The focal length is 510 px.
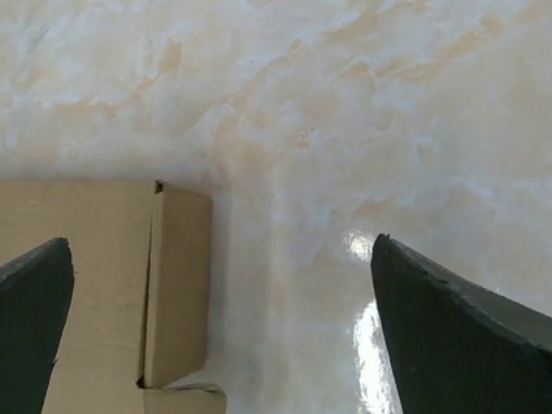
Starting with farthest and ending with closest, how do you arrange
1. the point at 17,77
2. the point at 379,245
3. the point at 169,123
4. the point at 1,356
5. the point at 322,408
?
the point at 17,77 > the point at 169,123 > the point at 322,408 > the point at 379,245 > the point at 1,356

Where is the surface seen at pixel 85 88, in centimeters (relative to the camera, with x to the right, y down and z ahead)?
(-12.4, -7.7, 31.8)

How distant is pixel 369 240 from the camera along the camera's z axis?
25.0 cm

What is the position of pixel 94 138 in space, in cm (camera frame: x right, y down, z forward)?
(-11.5, -4.4, 31.2)

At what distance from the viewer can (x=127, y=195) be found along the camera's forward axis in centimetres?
23.8

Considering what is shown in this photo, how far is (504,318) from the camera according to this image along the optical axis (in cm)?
9.4

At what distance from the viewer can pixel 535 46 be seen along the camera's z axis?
9.04 inches

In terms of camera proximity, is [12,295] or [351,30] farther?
[351,30]

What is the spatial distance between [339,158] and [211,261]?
89 millimetres

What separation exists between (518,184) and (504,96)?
0.132 ft

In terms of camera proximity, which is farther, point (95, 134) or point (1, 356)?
point (95, 134)

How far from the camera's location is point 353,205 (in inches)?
9.97

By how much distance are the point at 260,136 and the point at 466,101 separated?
0.10 m

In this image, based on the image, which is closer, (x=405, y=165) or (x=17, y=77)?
(x=405, y=165)

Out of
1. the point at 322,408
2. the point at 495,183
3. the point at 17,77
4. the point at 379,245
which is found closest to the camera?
the point at 379,245

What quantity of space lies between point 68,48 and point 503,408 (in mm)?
328

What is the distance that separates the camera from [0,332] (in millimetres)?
97

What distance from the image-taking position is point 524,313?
97 millimetres

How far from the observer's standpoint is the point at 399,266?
13.1cm

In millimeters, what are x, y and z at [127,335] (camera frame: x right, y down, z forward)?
(-67, 58, 228)

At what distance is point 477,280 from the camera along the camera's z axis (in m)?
0.23

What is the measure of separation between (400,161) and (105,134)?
17.8 cm

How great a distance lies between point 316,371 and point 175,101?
166mm
